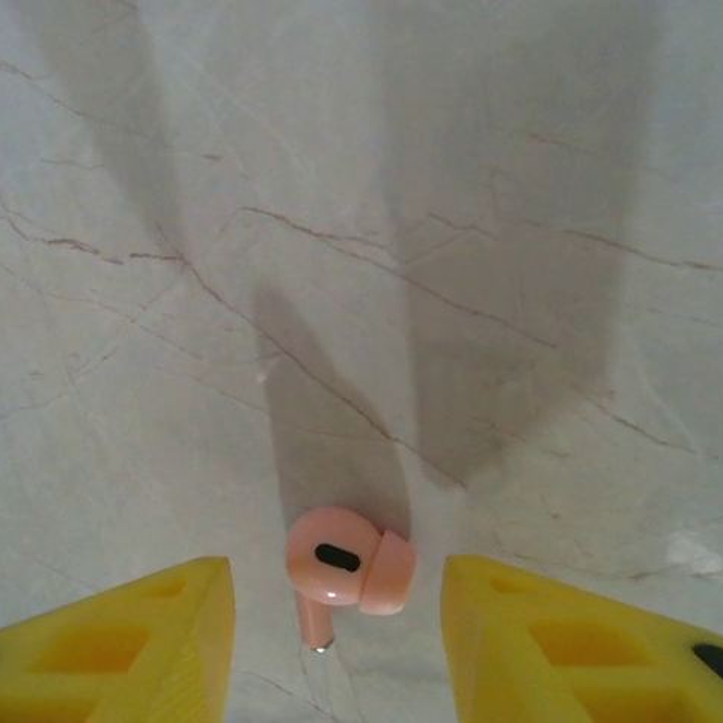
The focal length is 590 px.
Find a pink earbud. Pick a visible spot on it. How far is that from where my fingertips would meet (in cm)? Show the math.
Where the fingertips would meet: pixel (335, 586), depth ≈ 9.3 cm
Pink earbud: pixel (341, 564), depth ≈ 9.5 cm
Ahead = object depth − fingertip depth = 9.5 − 9.3 = 0.2 cm
Right of the fingertips ≈ 0.1 cm
Down from the fingertips ≈ -0.3 cm
Total distance = √(ahead² + right² + down²) = √(0.2² + 0.1² + (-0.3)²) = 0.4 cm
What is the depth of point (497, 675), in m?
0.064
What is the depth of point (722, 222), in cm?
6.9
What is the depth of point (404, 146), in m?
0.079
